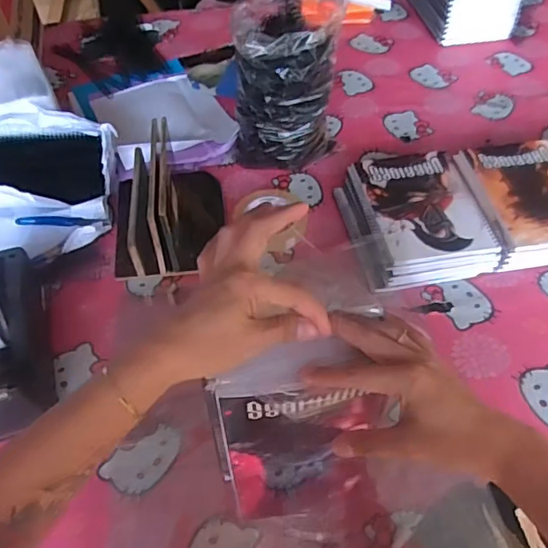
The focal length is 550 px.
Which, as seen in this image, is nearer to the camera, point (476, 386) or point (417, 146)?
point (476, 386)

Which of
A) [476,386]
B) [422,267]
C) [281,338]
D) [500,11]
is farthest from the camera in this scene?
[500,11]

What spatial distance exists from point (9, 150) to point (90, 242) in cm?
22.8

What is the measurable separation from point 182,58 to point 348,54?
0.340 m

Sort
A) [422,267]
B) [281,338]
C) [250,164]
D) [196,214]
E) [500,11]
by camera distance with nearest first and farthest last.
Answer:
1. [281,338]
2. [422,267]
3. [196,214]
4. [250,164]
5. [500,11]

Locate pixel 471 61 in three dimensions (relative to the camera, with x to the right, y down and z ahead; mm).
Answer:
(399, -429, 1098)

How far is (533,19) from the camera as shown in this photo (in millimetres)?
1179

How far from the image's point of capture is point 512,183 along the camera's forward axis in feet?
2.613

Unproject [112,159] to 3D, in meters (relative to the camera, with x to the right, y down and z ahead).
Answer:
(-0.250, -0.177, 0.847)

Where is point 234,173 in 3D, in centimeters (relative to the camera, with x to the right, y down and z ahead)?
(-6.3, -16.3, 88.6)

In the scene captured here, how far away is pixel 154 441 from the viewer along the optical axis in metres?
0.617

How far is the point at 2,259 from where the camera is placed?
66.3 cm

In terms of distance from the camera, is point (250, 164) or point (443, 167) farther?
point (250, 164)

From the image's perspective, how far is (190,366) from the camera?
1.276 ft

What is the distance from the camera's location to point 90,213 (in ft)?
2.619

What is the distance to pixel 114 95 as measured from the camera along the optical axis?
1.027 meters

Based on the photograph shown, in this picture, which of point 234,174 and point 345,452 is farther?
point 234,174

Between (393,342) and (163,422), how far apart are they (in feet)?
1.037

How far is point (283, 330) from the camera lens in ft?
1.367

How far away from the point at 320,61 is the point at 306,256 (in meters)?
0.263

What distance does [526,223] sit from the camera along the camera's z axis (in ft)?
2.442

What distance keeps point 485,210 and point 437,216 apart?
7.1cm

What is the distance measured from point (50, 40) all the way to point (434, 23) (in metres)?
0.819
